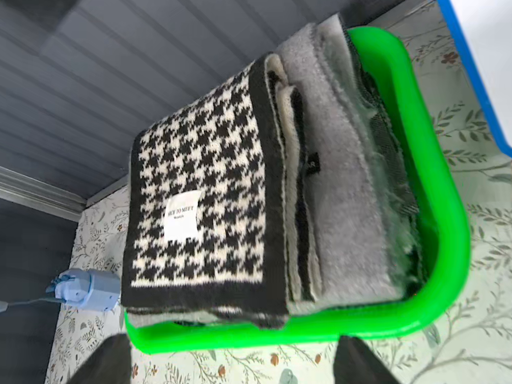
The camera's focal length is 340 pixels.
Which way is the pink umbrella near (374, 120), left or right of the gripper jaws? No pink umbrella in view, so I can't say.
